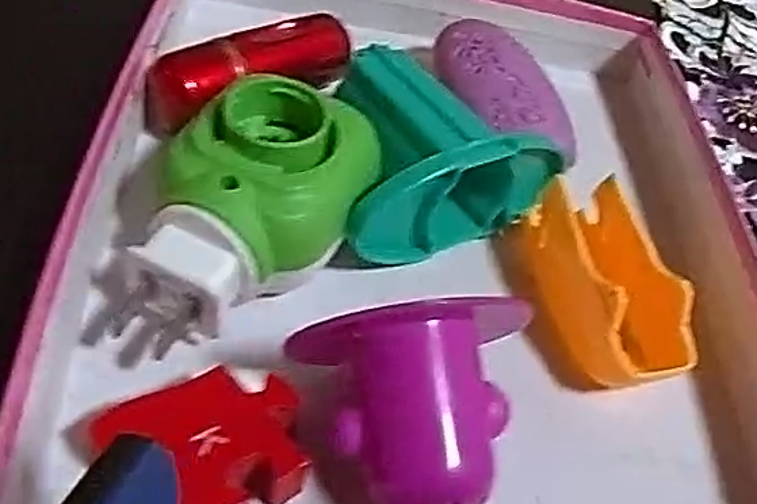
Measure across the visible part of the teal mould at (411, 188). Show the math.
Actual size ≈ 5.4 cm
Opposite edges: (363, 267), (464, 104)
Apparent size = sqrt((464 - 363)^2 + (267 - 104)^2) = 192 px
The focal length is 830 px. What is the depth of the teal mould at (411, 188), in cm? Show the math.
Distance = focal length * actual size / apparent size = 830 * 5.4 / 192 = 23.3 cm
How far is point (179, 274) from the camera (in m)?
0.18
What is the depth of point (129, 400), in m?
0.17
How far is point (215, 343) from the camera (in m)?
0.20
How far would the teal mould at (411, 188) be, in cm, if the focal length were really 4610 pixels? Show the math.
Distance = focal length * actual size / apparent size = 4610 * 5.4 / 192 = 129.7 cm
